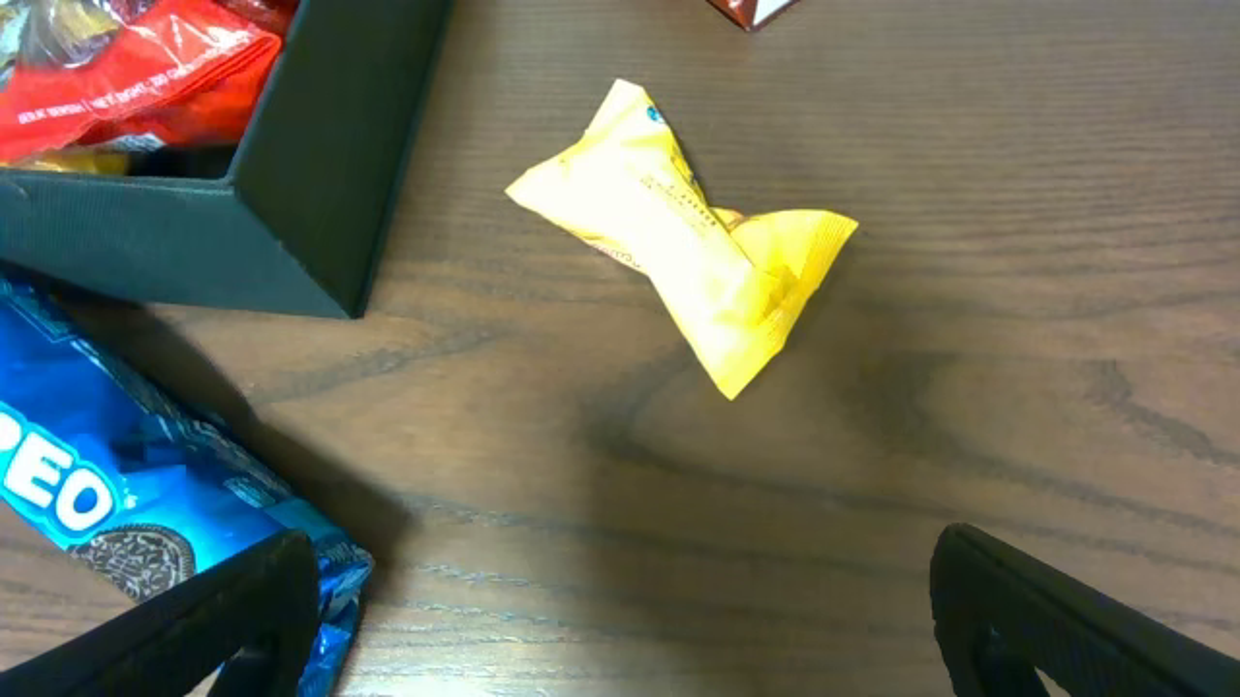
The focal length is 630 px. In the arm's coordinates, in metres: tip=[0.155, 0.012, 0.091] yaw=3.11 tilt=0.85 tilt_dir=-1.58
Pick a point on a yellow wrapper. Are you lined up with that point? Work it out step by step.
Yellow wrapper: pixel (733, 268)
Spot straight below the gripper: (623, 601)
Gap right in the picture ≈ 0.033 m
Gap up in the picture ≈ 0.090 m
Picture right, in the arm's axes = (cos(yaw), sin(yaw)) = (cos(3.11), sin(3.11)) = (-1.000, 0.032)
Picture up, in the arm's axes = (-sin(yaw), cos(yaw)) = (-0.032, -1.000)
Move = gap right × picture right + gap up × picture up = 0.033 × (-1.000, 0.032) + 0.090 × (-0.032, -1.000) = (-0.036, -0.089) m
Goal = tip + move = (0.155, 0.012) + (-0.036, -0.089) = (0.119, -0.077) m
Length of the move = √((-0.036)² + (-0.089)²) = 0.096 m
Lined up (within 0.02 m)? 0.096 ≥ 0.02, so no
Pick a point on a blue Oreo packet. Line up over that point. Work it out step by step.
Blue Oreo packet: pixel (123, 467)
Spot straight below the gripper: (623, 601)
Gap right in the picture ≈ -0.134 m
Gap up in the picture ≈ 0.032 m
Picture right, in the arm's axes = (cos(yaw), sin(yaw)) = (cos(3.11), sin(3.11)) = (-1.000, 0.032)
Picture up, in the arm's axes = (-sin(yaw), cos(yaw)) = (-0.032, -1.000)
Move = gap right × picture right + gap up × picture up = -0.134 × (-1.000, 0.032) + 0.032 × (-0.032, -1.000) = (0.133, -0.036) m
Goal = tip + move = (0.155, 0.012) + (0.133, -0.036) = (0.288, -0.024) m
Length of the move = √(0.133² + (-0.036)²) = 0.138 m
Lined up to begin with (within 0.02 m)? 0.138 ≥ 0.02, so no
